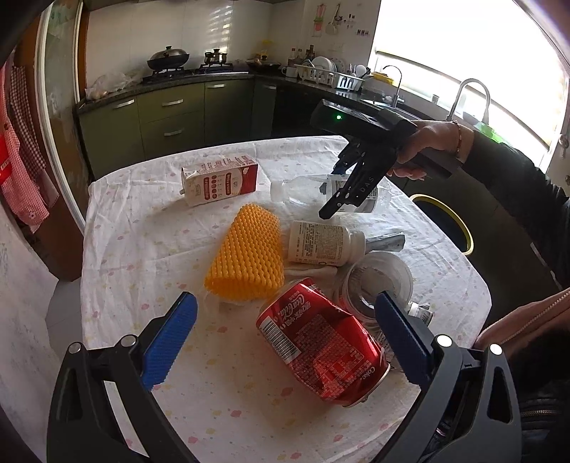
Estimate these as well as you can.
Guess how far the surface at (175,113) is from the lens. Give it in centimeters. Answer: 115 cm
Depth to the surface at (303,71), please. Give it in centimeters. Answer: 124 cm
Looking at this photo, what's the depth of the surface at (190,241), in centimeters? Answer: 26 cm
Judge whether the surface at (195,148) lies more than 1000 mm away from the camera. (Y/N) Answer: Y
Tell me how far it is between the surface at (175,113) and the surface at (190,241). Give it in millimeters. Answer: 1327 mm
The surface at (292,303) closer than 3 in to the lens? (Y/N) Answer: N
